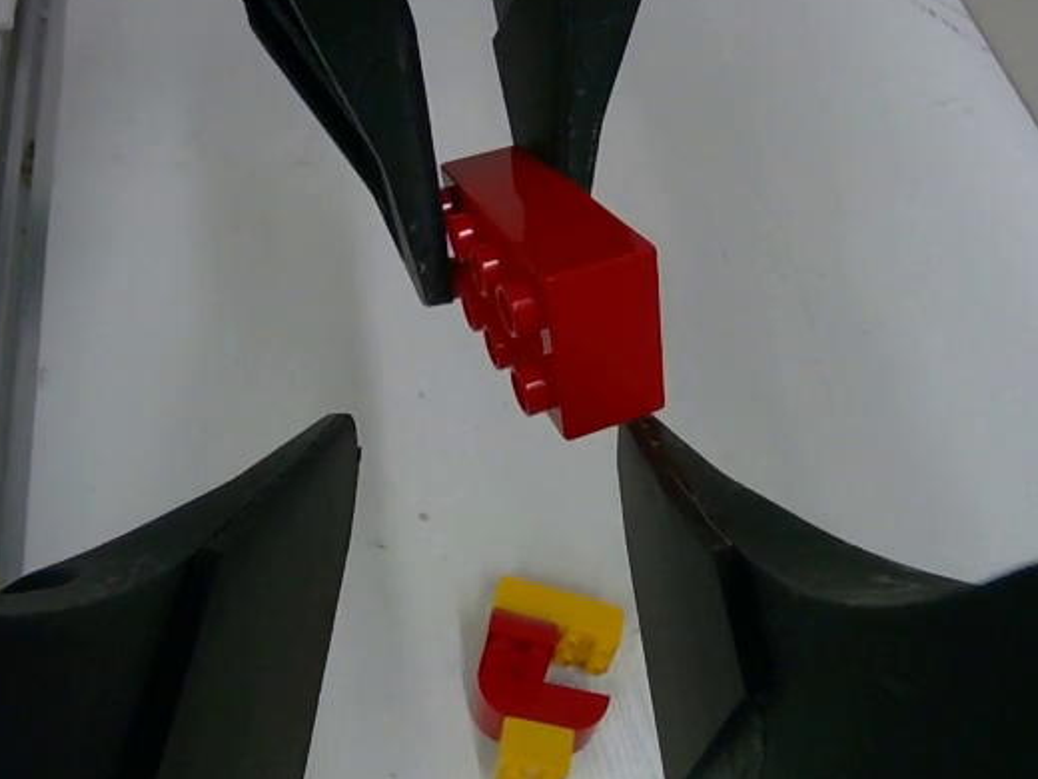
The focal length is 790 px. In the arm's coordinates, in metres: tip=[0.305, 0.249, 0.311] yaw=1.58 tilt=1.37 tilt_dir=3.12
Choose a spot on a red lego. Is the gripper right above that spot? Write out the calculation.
Red lego: at (557, 282)
Going straight down, the gripper lands at: (487, 429)
Gap right in the image ≈ 0.009 m
Gap up in the image ≈ 0.010 m
Image right, in the arm's axes = (cos(yaw), sin(yaw)) = (cos(1.58), sin(1.58)) = (-0.009, 1.000)
Image up, in the arm's axes = (-sin(yaw), cos(yaw)) = (-1.000, -0.009)
Move = gap right · image right + gap up · image up = 0.009 · (-0.009, 1.000) + 0.010 · (-1.000, -0.009) = (-0.010, 0.009) m
Goal = tip + move = (0.305, 0.249) + (-0.010, 0.009) = (0.295, 0.258) m
Length of the move = √((-0.010)² + 0.009²) = 0.013 m
Lined up (within 0.02 m)? 0.013 < 0.02, so yes
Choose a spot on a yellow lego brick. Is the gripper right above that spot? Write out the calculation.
Yellow lego brick: at (535, 752)
Going straight down, the gripper lands at: (487, 429)
Gap right in the image ≈ 0.039 m
Gap up in the image ≈ -0.053 m
Image right, in the arm's axes = (cos(yaw), sin(yaw)) = (cos(1.58), sin(1.58)) = (-0.009, 1.000)
Image up, in the arm's axes = (-sin(yaw), cos(yaw)) = (-1.000, -0.009)
Move = gap right · image right + gap up · image up = 0.039 · (-0.009, 1.000) + (-0.053) · (-1.000, -0.009) = (0.053, 0.039) m
Goal = tip + move = (0.305, 0.249) + (0.053, 0.039) = (0.358, 0.288) m
Length of the move = √(0.053² + 0.039²) = 0.066 m
Lined up (within 0.02 m)? 0.066 ≥ 0.02, so no
